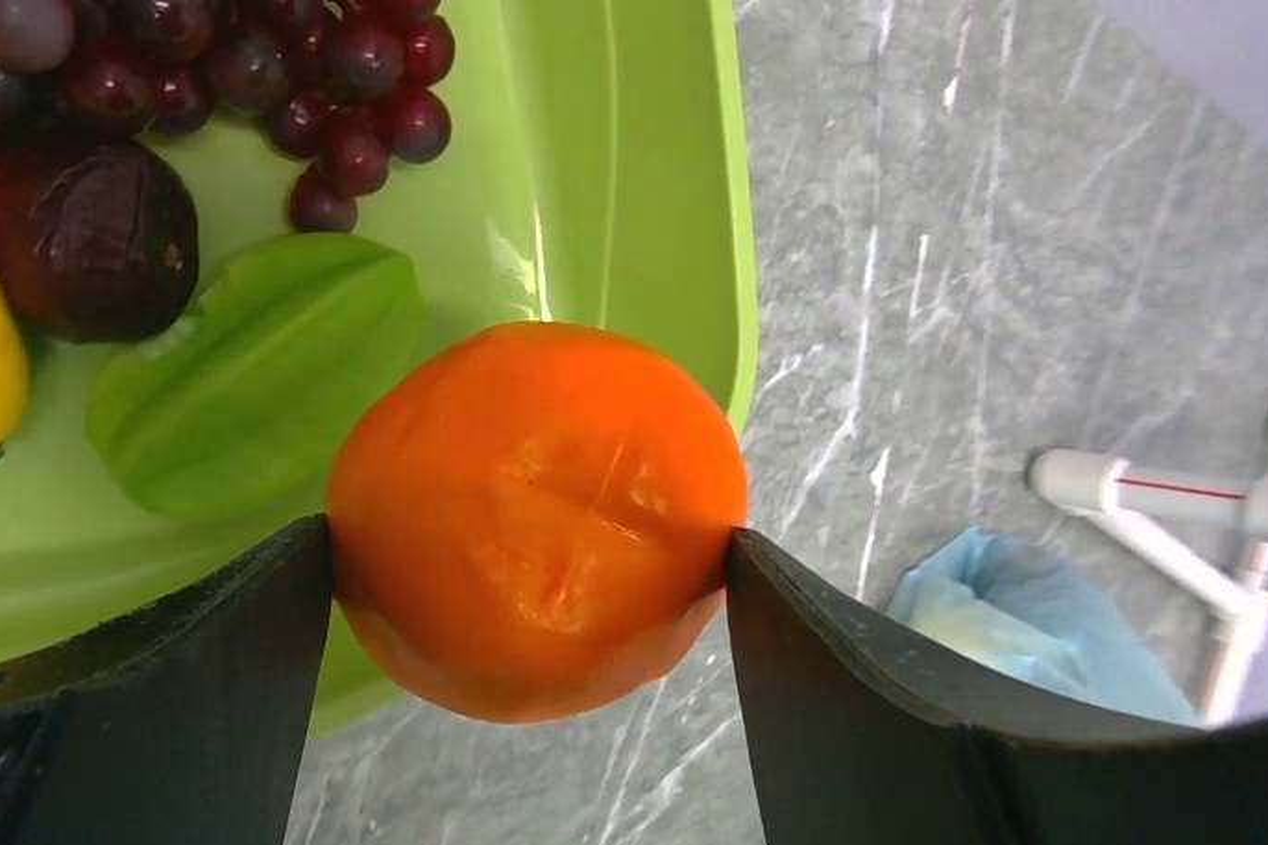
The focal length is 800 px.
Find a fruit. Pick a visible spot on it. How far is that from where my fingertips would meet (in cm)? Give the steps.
Where the fingertips would meet: pixel (534, 542), depth ≈ 14.9 cm
Fruit: pixel (71, 204), depth ≈ 17.5 cm
Ahead = object depth - fingertip depth = 17.5 - 14.9 = 2.6 cm
Right of the fingertips ≈ -10.3 cm
Down from the fingertips ≈ -7.1 cm
Distance = sqrt(ahead^2 + right^2 + down^2) = sqrt(2.6^2 + (-10.3)^2 + (-7.1)^2) = 12.8 cm
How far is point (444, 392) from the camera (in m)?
0.137
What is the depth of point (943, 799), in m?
0.064
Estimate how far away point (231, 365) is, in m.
0.188
